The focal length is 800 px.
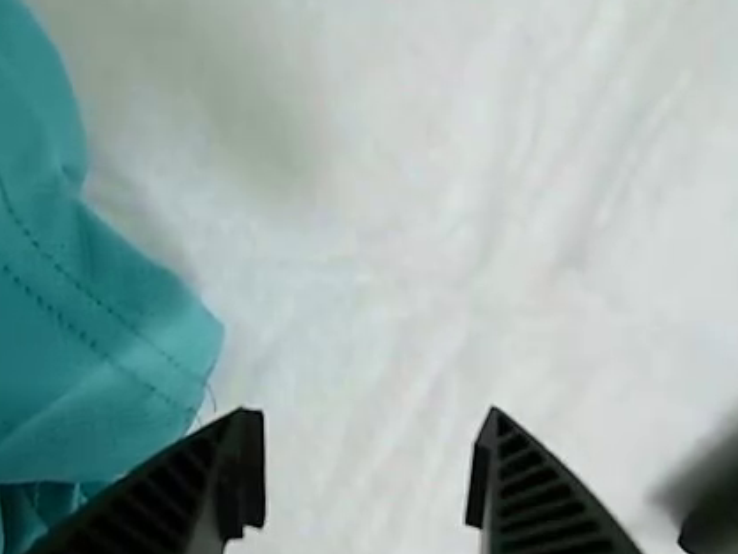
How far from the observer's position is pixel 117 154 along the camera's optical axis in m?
0.150

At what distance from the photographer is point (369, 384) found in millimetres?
173

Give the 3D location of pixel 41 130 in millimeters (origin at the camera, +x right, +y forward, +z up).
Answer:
(-49, 118, 22)

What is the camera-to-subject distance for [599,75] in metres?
0.154

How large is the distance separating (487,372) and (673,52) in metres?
0.071

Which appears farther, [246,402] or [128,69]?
[246,402]

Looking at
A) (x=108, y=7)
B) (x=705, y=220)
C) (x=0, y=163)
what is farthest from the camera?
(x=705, y=220)

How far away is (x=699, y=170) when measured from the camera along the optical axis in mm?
162

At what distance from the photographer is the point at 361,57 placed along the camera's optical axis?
0.148 m

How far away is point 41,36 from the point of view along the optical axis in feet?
0.396

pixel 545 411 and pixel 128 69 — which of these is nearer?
pixel 128 69

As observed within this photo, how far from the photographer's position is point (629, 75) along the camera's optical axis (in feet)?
0.506

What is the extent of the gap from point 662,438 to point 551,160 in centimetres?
7.1

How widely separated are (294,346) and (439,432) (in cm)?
3.9

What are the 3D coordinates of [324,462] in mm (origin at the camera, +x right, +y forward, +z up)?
(-10, 179, -42)

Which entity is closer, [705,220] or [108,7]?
[108,7]

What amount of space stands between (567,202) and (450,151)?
26mm

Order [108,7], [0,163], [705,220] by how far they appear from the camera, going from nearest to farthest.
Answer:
1. [0,163]
2. [108,7]
3. [705,220]

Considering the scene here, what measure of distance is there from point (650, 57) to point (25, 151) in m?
0.110

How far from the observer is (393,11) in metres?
0.146

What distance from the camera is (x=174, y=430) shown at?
0.151 meters

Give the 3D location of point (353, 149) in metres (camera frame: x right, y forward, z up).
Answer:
(-0.003, 0.154, 0.024)

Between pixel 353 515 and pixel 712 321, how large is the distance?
0.292 feet
